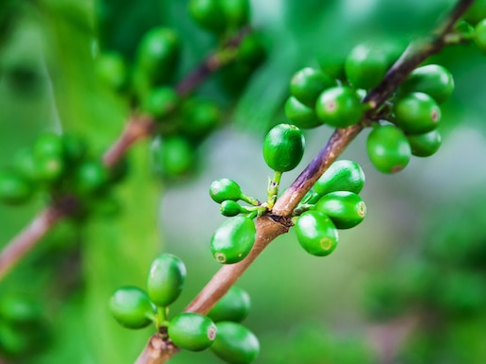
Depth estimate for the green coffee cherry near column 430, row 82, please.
I'd estimate 29.6cm.
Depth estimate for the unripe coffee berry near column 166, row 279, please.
I'd estimate 29.1cm.
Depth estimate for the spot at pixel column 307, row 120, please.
I'd estimate 30.9cm.
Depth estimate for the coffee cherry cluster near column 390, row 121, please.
I'd estimate 30.0cm.
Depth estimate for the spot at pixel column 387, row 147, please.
I'd estimate 29.2cm.
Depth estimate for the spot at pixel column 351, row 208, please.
I'd estimate 27.2cm.
